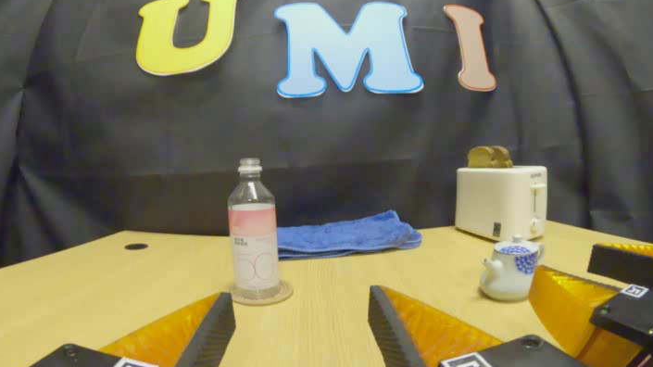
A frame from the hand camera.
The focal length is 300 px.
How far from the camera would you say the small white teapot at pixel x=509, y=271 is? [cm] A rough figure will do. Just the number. 31
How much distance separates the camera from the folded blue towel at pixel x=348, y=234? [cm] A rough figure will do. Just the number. 64
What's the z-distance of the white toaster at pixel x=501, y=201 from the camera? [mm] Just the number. 547
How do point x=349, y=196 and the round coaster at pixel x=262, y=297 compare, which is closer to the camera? round coaster at pixel x=262, y=297
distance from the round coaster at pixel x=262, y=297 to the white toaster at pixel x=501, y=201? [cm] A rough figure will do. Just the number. 50
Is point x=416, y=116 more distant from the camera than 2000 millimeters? no
